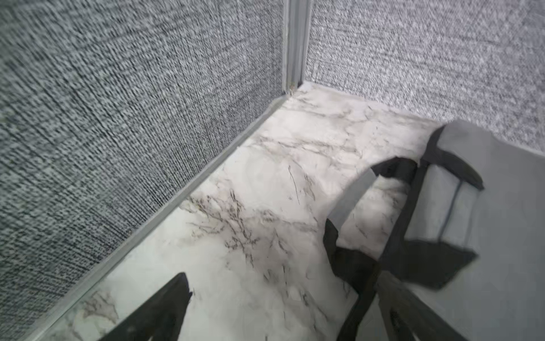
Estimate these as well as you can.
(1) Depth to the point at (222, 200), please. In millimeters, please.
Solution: 236mm
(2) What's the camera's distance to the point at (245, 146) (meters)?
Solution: 0.297m
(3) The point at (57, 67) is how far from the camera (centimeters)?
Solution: 15.7cm
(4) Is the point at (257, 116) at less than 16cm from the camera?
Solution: nope
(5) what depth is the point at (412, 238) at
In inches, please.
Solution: 6.4in
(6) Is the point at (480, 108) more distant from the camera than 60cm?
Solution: nope
